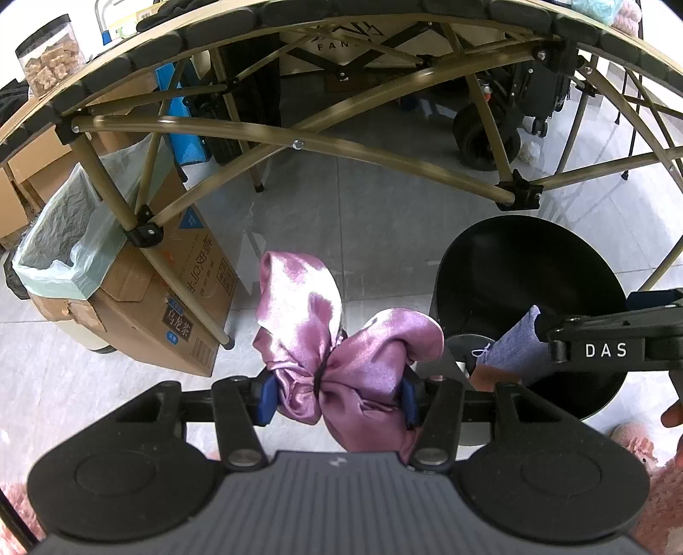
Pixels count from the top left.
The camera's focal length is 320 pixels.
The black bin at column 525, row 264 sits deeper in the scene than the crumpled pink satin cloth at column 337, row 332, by 22 cm.
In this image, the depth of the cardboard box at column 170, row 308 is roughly 41 cm.
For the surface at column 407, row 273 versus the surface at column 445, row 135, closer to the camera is the surface at column 407, row 273.
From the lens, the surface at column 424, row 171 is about 24 cm away.
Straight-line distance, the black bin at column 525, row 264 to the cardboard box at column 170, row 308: 48 cm.
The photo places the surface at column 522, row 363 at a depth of 39 cm.
